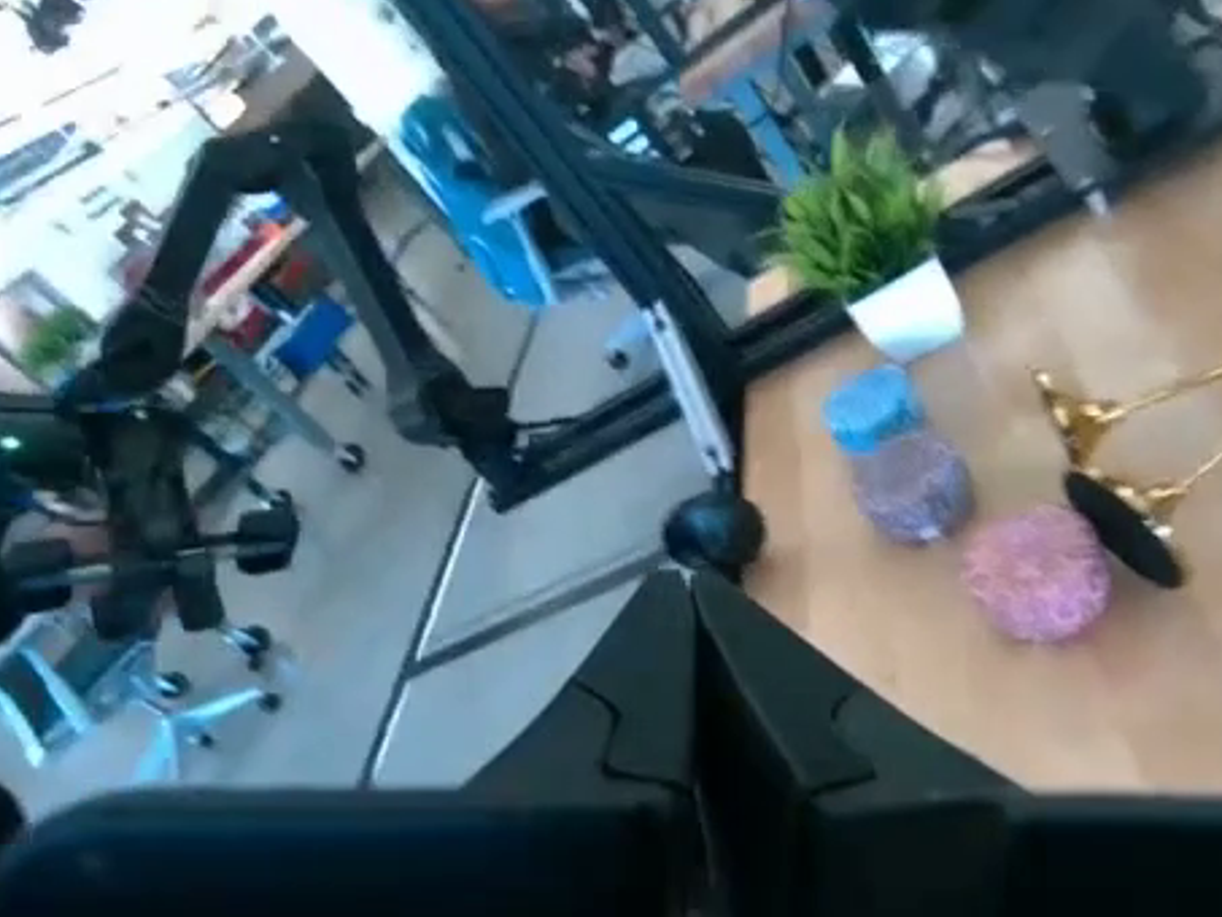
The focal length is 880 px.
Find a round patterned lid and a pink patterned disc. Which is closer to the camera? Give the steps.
Round patterned lid: at (869, 411), depth ≈ 56.0 cm
Pink patterned disc: at (1037, 578), depth ≈ 39.2 cm
Comparison: 39.2 < 56.0
Closer: pink patterned disc
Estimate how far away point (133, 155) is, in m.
4.677
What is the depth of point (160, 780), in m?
2.954
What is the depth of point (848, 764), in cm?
6.3
